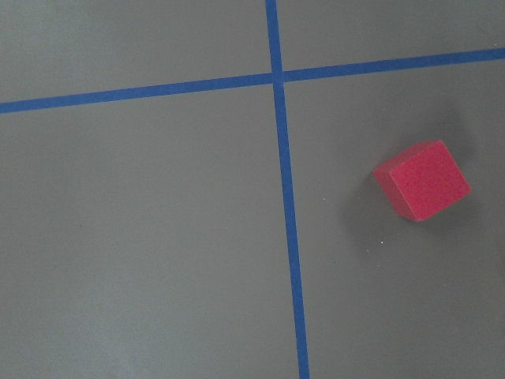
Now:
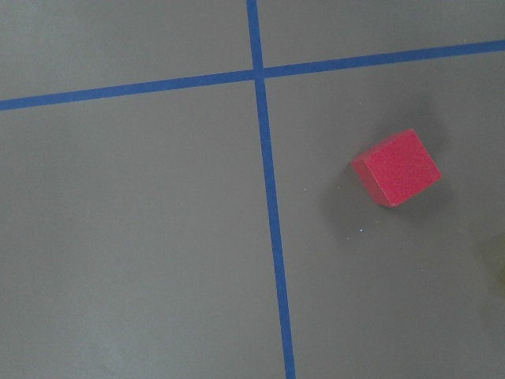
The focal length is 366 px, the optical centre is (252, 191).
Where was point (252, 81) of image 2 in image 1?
[271, 85]
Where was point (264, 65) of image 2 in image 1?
[283, 69]
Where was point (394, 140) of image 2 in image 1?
[421, 152]
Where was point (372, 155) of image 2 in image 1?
[398, 167]
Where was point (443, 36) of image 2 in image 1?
[473, 40]
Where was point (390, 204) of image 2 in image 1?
[416, 218]
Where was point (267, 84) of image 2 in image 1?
[286, 88]
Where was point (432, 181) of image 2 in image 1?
[461, 195]
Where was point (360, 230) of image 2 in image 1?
[381, 242]
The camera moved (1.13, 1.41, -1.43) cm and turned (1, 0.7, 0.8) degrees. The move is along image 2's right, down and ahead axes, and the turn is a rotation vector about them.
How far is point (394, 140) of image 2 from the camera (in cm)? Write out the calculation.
Same point in image 1: (421, 152)
Lens distortion: small
Without the rotation = (421, 152) rotated by (-1, -0.7, -0.8) degrees = (415, 156)
Parallax in x = 415 - 394 = 21 px
Pixels from centre = 415 - 252 = 163 px
Depth = (focal length · move right - pixels from centre · move ahead) / parallax = (366 · 1.13 - 163 · (-1.43)) / 21 = (413.58 - (-233.09)) / 21 = 646.67 / 21 = 30.8 cm
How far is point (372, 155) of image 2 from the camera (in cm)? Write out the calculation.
Same point in image 1: (398, 167)
Lens distortion: small
Without the rotation = (398, 167) rotated by (-1, -0.7, -0.8) degrees = (392, 172)
Parallax in x = 392 - 372 = 20 px
Pixels from centre = 392 - 252 = 140 px
Depth = (focal length · move right - pixels from centre · move ahead) / parallax = (366 · 1.13 - 140 · (-1.43)) / 20 = (413.58 - (-200.2)) / 20 = 613.78 / 20 = 30.7 cm
